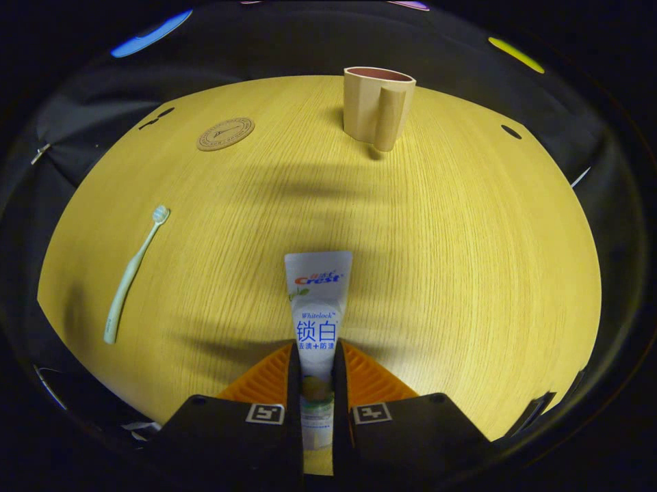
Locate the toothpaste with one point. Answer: x=317, y=307
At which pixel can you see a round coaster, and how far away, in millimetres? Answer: x=225, y=133, 260 mm
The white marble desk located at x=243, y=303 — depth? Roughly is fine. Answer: I can't find the white marble desk in this picture.
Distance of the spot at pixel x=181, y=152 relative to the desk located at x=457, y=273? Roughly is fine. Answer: Somewhere around 385 mm.
